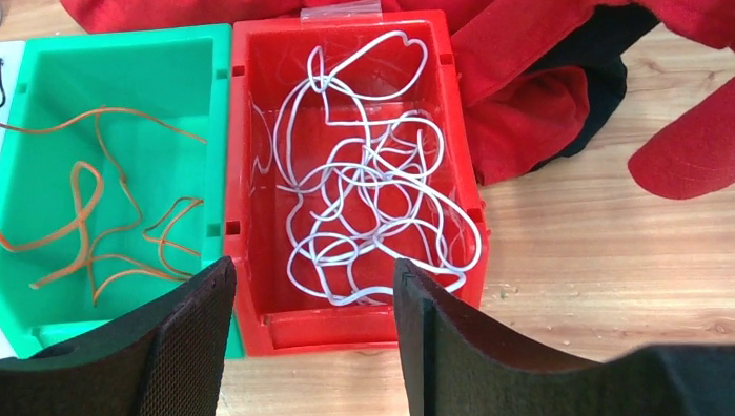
[request] depth check: point column 177, row 50 beyond point column 175, row 187? Reply YES or NO.
[reply] NO
[request] How far is point column 692, row 18 from me, looking through this camera? I need it in cm. No need to be exact. Number only.
[reply] 16
[request] camera to point column 333, row 373 distance pls
I need it in cm. No need to be exact. Number only.
[reply] 26
